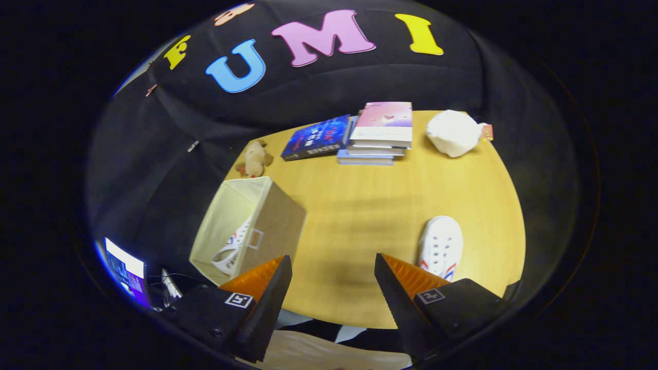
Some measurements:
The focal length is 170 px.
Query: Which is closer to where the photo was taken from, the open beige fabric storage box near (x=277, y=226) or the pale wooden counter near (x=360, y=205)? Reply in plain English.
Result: From the camera's viewpoint, the closer of the open beige fabric storage box near (x=277, y=226) and the pale wooden counter near (x=360, y=205) is the open beige fabric storage box.
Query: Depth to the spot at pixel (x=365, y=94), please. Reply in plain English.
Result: The spot at pixel (x=365, y=94) has a depth from the camera of 648 mm.
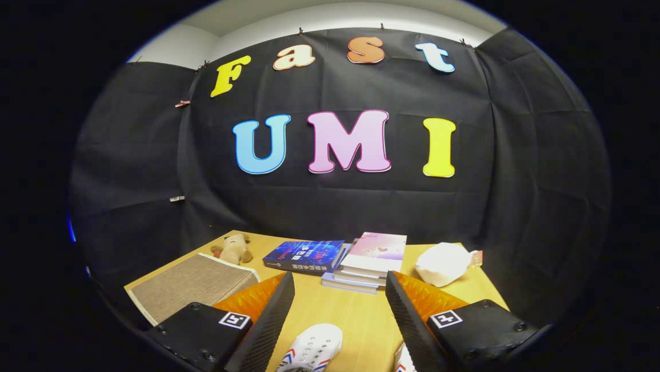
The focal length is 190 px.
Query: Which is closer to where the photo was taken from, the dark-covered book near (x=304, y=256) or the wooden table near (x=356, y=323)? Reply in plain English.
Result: From the camera's viewpoint, the closer of the dark-covered book near (x=304, y=256) and the wooden table near (x=356, y=323) is the wooden table.
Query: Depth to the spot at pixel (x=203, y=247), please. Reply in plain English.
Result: The spot at pixel (x=203, y=247) has a depth from the camera of 755 mm.
